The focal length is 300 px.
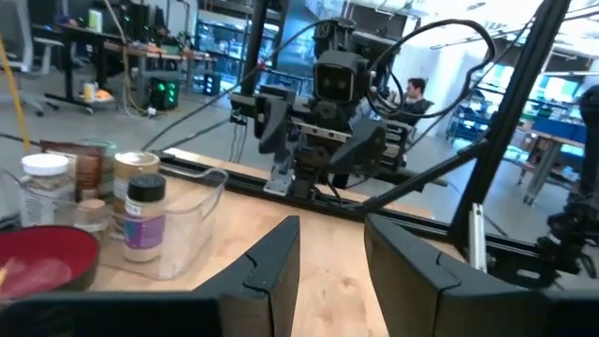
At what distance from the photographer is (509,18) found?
455.9 centimetres

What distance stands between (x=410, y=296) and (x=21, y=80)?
16.342ft

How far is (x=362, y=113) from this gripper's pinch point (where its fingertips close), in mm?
282

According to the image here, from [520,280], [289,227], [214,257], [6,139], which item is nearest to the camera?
[289,227]

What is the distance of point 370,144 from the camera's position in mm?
312

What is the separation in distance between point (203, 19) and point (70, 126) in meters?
2.904

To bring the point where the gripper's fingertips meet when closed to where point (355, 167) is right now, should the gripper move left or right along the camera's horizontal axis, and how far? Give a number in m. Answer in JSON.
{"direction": "right", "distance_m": 0.045}

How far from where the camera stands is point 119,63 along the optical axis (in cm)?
406.2

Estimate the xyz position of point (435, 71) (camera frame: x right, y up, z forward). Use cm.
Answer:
(208.6, 156.2, 470.3)

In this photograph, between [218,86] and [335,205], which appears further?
[218,86]

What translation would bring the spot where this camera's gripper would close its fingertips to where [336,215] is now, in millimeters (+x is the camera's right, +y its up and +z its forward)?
(66, -78, 563)

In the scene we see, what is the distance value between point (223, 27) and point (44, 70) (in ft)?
8.818

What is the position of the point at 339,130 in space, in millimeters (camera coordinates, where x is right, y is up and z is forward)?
(43, 47, 347)

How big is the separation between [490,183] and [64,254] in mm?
714

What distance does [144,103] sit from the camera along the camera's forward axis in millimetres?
4231

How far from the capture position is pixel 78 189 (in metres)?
0.425

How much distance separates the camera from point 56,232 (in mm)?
332

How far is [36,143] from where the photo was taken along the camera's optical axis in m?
2.570

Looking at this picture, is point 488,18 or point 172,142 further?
point 488,18

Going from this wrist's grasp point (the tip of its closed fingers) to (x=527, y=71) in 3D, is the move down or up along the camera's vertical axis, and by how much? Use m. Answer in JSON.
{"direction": "up", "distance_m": 0.198}

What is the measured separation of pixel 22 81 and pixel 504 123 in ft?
15.970

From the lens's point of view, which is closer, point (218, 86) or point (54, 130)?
point (54, 130)

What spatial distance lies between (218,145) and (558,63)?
5.099 m

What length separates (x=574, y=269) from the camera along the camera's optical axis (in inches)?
25.90

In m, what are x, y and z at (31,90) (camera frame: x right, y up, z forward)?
(-3.254, 0.979, 3.607)

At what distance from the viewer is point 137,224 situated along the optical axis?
0.379 m

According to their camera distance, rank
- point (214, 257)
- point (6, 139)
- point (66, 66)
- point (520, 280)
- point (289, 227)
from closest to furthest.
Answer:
point (289, 227) → point (214, 257) → point (520, 280) → point (6, 139) → point (66, 66)
